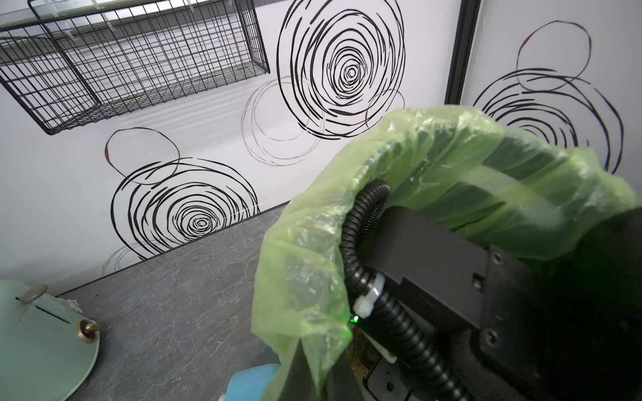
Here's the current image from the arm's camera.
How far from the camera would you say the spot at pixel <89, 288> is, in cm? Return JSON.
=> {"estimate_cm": 49.8}
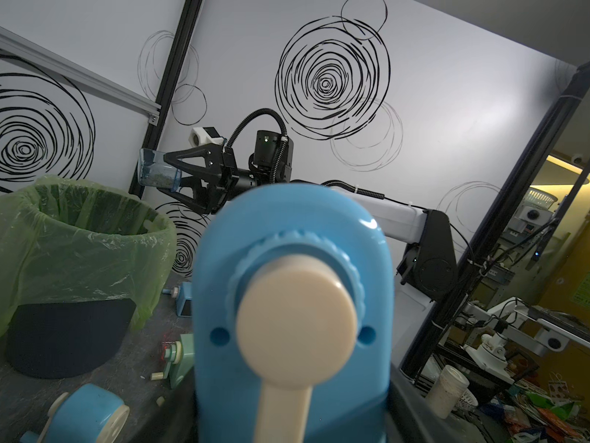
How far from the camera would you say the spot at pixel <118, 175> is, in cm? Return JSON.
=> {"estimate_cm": 74.0}
